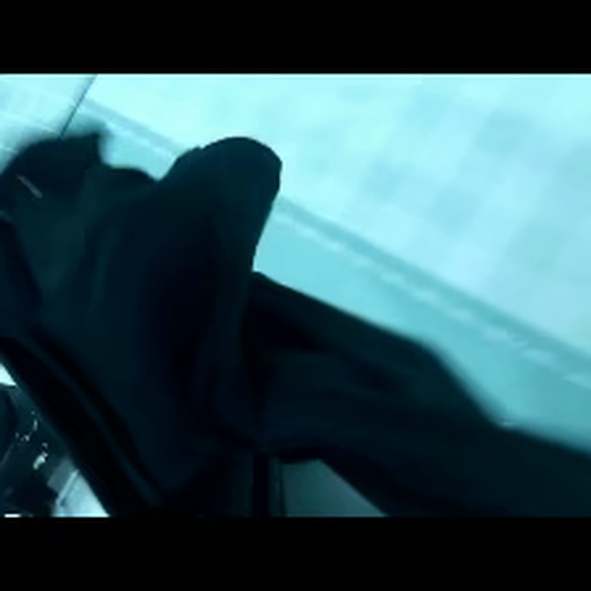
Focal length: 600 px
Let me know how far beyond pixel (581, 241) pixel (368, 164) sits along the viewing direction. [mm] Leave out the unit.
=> 102
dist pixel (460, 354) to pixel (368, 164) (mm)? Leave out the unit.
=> 204
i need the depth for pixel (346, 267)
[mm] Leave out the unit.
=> 557
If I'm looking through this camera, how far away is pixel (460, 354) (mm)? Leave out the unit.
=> 490
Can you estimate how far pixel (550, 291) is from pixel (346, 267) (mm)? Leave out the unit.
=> 171
